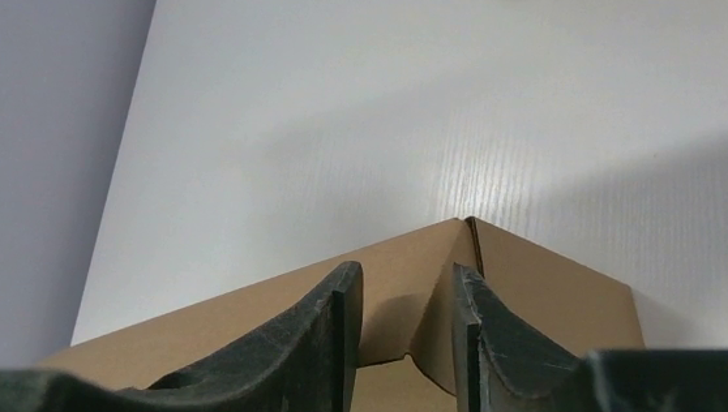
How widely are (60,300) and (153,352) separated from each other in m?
0.62

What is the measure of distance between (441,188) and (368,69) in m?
0.14

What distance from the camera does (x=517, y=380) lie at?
0.07 metres

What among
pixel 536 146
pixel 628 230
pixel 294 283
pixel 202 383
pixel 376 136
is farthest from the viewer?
pixel 376 136

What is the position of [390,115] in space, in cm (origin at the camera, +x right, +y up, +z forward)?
(2.3, 7.3, 45.7)

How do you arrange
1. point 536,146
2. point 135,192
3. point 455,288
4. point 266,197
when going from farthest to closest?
1. point 135,192
2. point 266,197
3. point 536,146
4. point 455,288

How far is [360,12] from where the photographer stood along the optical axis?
20.17 inches

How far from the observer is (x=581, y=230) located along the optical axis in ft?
1.09

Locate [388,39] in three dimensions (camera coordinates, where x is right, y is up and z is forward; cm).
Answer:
(2.2, 14.1, 48.1)

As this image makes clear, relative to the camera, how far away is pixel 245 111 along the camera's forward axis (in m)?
0.59

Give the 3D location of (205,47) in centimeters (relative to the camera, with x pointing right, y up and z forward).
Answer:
(-17.9, 18.2, 67.4)

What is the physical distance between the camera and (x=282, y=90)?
0.56 meters

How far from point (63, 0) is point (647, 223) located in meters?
0.75

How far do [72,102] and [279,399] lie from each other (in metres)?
0.79

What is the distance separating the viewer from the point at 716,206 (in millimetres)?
284

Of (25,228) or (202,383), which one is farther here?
(25,228)

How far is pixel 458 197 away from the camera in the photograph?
395 mm

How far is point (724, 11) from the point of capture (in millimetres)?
306

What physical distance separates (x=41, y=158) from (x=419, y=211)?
0.54 m

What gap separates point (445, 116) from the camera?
16.58 inches

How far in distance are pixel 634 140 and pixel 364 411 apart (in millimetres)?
245

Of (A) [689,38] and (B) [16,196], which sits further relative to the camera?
(B) [16,196]
